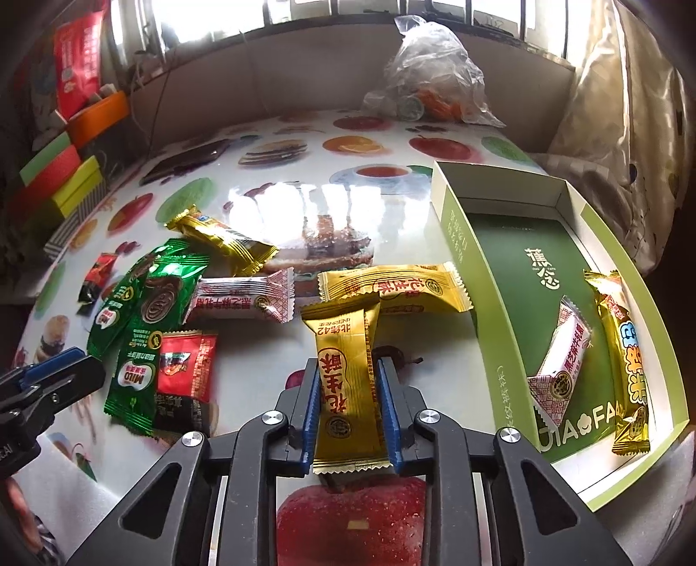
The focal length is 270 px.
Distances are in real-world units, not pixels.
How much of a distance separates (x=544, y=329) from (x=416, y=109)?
1.323 ft

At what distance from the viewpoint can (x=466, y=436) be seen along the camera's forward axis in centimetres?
6.7

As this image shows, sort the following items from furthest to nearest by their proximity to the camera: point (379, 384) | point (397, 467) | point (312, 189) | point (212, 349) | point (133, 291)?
point (312, 189) → point (133, 291) → point (212, 349) → point (379, 384) → point (397, 467)

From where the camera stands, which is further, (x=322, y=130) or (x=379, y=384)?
(x=322, y=130)

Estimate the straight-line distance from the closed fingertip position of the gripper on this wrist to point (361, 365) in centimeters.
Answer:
2.5

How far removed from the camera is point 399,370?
0.129 metres

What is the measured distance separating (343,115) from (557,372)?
489 mm

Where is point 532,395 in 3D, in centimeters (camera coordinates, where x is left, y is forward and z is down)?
(-8.9, 9.9, 4.7)

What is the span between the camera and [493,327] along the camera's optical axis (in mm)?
114

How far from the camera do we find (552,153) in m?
0.421

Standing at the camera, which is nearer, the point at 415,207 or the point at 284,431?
the point at 284,431

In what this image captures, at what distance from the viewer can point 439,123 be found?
0.364 metres

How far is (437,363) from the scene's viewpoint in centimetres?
12.9

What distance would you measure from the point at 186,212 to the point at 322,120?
1.023 feet

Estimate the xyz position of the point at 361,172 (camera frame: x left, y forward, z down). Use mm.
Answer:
(-15, 252, -126)

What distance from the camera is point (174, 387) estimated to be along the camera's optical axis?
0.111 m

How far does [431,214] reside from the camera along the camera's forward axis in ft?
0.666

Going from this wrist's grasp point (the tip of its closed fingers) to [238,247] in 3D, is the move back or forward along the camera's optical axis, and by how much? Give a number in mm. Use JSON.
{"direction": "forward", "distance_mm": 35}

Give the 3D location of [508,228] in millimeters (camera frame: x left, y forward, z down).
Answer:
(-132, 185, -55)

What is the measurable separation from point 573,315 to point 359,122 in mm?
406

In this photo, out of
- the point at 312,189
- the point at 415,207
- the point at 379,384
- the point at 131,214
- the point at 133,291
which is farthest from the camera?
the point at 131,214

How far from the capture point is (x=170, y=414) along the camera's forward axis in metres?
0.105

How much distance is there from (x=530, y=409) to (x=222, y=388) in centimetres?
14.5

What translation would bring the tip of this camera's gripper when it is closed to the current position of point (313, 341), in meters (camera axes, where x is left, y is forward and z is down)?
(0.019, 0.012, -0.012)

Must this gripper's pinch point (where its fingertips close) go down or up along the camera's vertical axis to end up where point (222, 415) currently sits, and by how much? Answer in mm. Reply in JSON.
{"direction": "down", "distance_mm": 25}

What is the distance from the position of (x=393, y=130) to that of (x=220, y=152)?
0.267 meters

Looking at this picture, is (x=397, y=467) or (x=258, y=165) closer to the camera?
(x=397, y=467)
